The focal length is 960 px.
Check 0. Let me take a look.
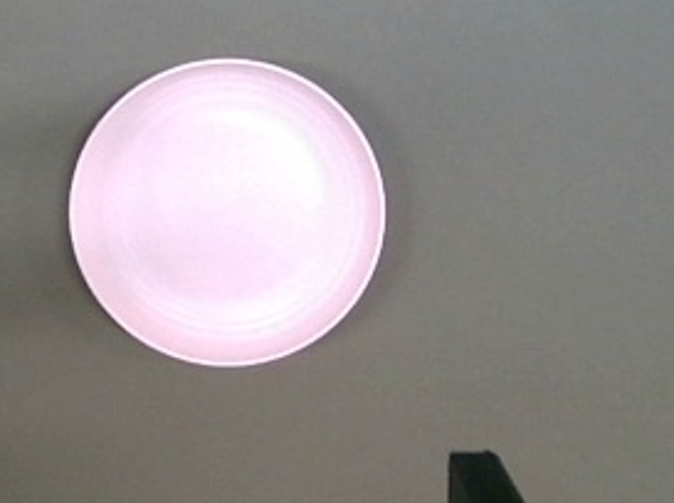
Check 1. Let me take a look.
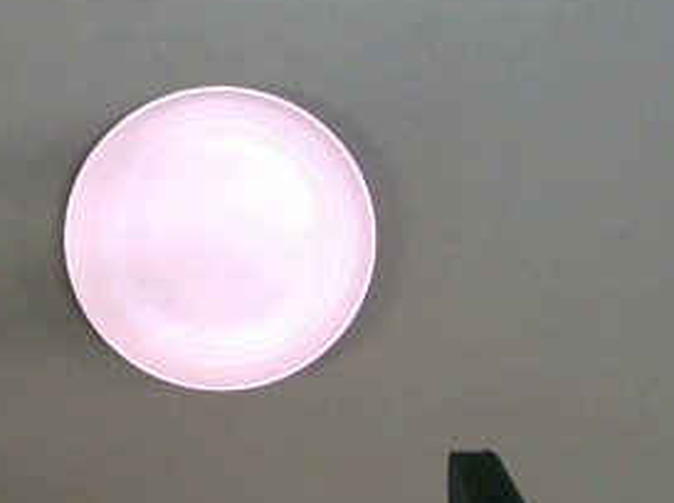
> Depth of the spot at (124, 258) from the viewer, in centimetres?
61.0 cm
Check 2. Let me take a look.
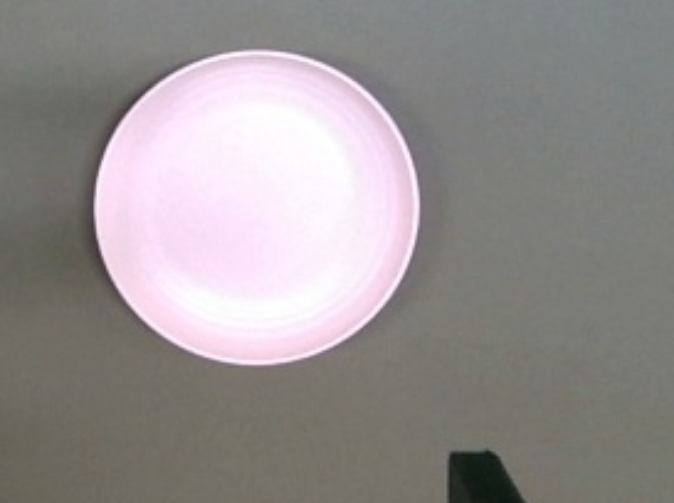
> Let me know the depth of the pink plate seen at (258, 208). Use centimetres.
59.2 cm
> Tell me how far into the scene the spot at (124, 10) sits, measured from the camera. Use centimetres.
55.7 cm
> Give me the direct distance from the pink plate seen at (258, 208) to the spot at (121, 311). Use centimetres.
11.1 cm
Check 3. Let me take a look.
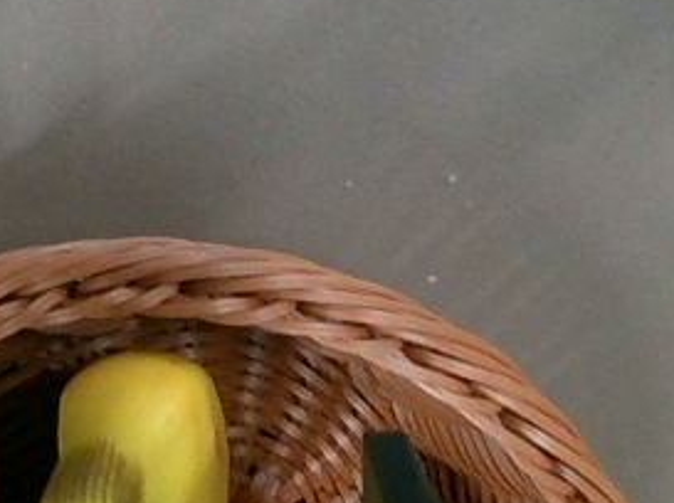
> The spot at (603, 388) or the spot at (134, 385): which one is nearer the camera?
the spot at (134, 385)
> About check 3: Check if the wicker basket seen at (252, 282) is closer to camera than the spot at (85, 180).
yes
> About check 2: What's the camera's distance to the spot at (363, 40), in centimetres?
57.7 cm
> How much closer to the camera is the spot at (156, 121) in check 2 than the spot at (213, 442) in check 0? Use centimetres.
8.7 cm
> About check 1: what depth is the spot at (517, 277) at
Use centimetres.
64.8 cm
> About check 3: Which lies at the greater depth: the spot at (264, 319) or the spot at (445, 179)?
the spot at (445, 179)
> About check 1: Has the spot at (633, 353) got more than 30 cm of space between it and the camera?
yes
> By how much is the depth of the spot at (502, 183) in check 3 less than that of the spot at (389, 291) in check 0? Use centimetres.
37.0 cm
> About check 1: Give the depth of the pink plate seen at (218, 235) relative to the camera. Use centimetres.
61.4 cm
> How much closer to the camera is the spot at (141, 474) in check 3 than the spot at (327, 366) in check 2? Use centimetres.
44.0 cm
